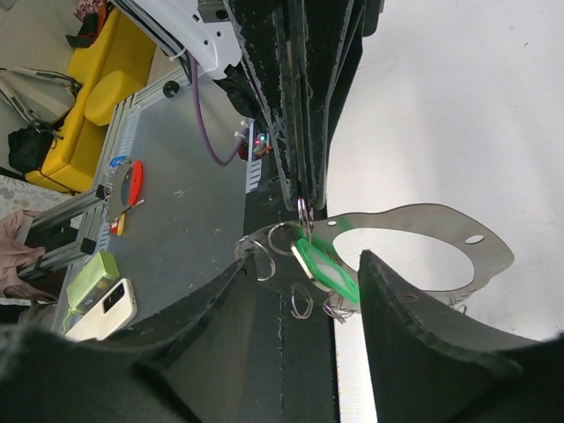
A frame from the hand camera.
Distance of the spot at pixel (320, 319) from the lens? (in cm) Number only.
42.6

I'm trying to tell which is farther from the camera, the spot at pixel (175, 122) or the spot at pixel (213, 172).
spot at pixel (175, 122)

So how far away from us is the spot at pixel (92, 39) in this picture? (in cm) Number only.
286.8

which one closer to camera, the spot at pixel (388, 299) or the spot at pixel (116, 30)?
spot at pixel (388, 299)

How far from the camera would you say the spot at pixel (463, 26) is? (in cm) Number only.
48.6

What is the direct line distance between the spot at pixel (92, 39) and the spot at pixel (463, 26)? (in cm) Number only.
304.7

